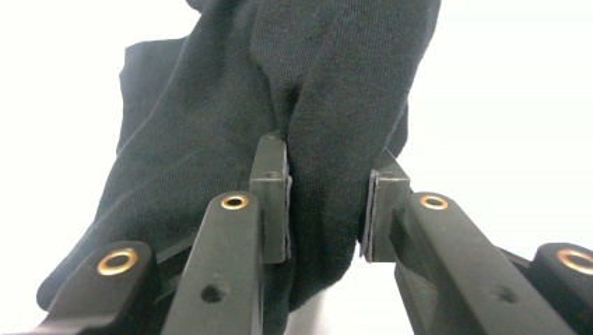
The distance from the camera to the spot at pixel (367, 140) is 9.3 centimetres.
The Euclidean distance from the spot at pixel (20, 31) to the spot at pixel (347, 134) measures 32.8 centimetres.
Looking through the camera, the spot at pixel (374, 119) is about 9.3 centimetres away.
The camera sees the spot at pixel (0, 173) at a depth of 19.3 centimetres.
Depth comparison of the spot at pixel (347, 134) and the spot at pixel (84, 39): the farther is the spot at pixel (84, 39).
The spot at pixel (20, 31) has a depth from the camera of 26.5 centimetres.
